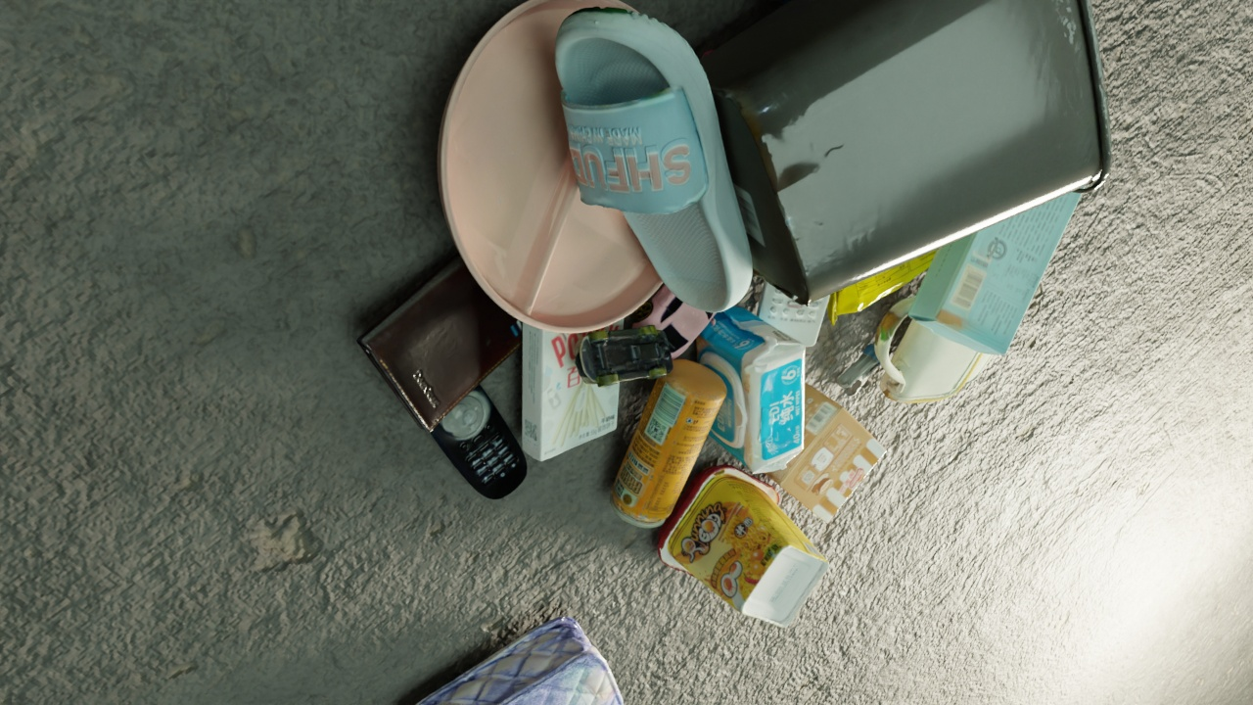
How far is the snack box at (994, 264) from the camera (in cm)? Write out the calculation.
Opposite edges: (1075, 192), (995, 355)
Real span ≈ 15.4 cm
Span in the image = √((1075 − 995)² + (355 − 192)²) = 182 px
Focal length ≈ 900 px
Depth = focal length × real span ÷ span in the image = 900 × 15.4 ÷ 182 = 76.2 cm
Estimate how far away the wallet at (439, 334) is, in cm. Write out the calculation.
Opposite edges: (394, 392), (498, 305)
Real span ≈ 9.7 cm
Span in the image = √((498 − 394)² + (392 − 305)²) = 136 px
Depth = focal length × real span ÷ span in the image = 900 × 9.7 ÷ 136 = 64.2 cm
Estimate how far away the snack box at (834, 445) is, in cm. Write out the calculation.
Opposite edges: (805, 387), (885, 453)
Real span ≈ 10.1 cm
Span in the image = √((885 − 805)² + (453 − 387)²) = 104 px
Depth = focal length × real span ÷ span in the image = 900 × 10.1 ÷ 104 = 87.4 cm
